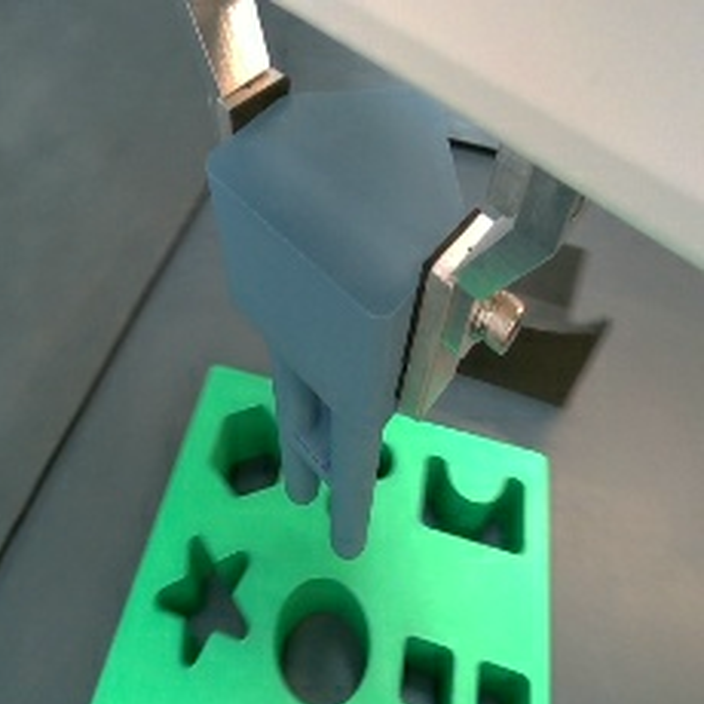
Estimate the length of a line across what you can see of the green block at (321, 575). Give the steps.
Actual span ≈ 23.3 cm
Edges: (139, 575), (546, 575)
Span in the image = 546 - 139 = 407 px
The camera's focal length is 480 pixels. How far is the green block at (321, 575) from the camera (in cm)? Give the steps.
Distance from the camera = focal length × actual span / span in the image = 480 × 23.3 / 407 = 27.5 cm
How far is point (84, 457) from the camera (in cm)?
37.2
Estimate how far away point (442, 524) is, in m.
0.327
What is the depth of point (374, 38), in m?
0.078
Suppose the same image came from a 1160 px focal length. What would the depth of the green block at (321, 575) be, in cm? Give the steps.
Distance from the camera = focal length × actual span / span in the image = 1160 × 23.3 / 407 = 66.4 cm
